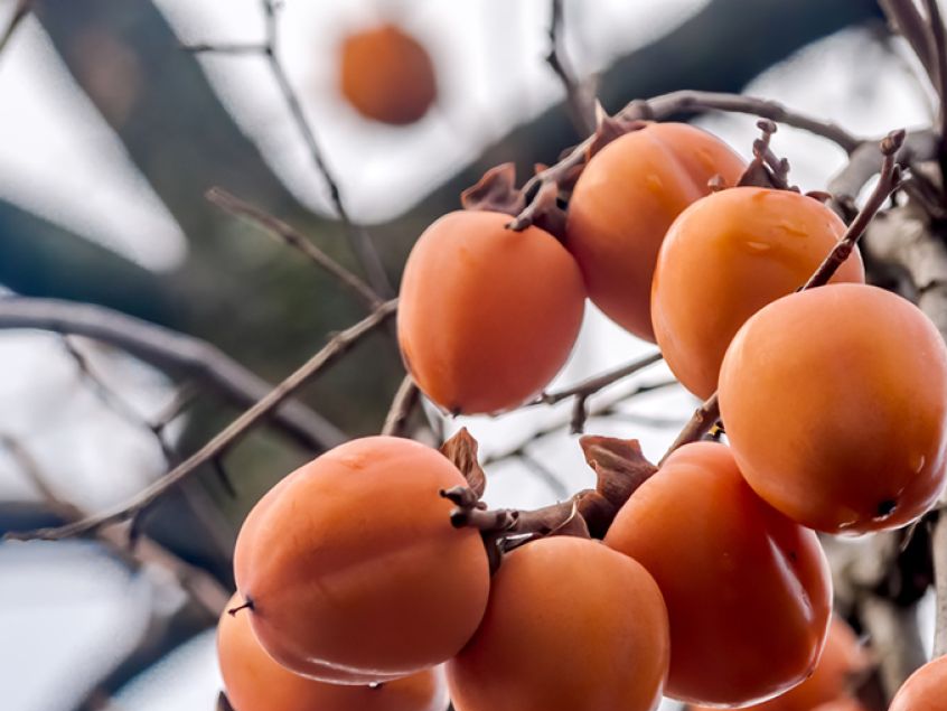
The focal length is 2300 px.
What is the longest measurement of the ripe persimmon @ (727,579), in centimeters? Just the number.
6.6
